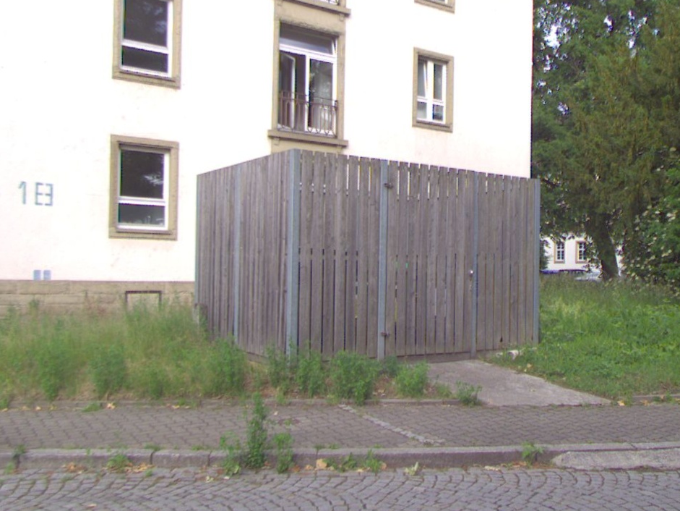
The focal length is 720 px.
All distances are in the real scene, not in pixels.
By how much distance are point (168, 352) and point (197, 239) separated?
7.29 feet

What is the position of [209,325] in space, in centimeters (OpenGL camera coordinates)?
(-187, -97, -1059)

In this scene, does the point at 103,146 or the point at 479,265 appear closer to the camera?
the point at 479,265

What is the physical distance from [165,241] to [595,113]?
15.2 meters

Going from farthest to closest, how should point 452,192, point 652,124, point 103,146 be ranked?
point 652,124
point 103,146
point 452,192

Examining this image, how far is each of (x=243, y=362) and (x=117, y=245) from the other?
30.5 feet

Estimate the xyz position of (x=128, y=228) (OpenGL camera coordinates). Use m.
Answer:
(-4.79, 0.59, -16.82)

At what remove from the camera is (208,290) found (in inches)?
422

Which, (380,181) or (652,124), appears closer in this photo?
(380,181)

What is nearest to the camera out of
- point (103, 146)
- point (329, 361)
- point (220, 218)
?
point (329, 361)

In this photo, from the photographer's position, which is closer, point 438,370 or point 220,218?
point 438,370

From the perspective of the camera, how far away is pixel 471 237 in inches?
383

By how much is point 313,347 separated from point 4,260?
9797 mm

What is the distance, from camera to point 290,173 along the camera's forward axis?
845 cm

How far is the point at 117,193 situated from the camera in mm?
16969

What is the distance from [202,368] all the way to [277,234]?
1.87 metres

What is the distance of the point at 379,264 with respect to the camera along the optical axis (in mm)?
9009

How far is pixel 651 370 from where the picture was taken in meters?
8.16

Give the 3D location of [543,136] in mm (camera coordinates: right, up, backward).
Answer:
(10393, 5835, -35939)

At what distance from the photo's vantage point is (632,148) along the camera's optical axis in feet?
73.7

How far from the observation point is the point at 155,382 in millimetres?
7622

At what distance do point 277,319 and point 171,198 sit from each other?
9.47 m

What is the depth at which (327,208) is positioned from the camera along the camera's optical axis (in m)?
8.63
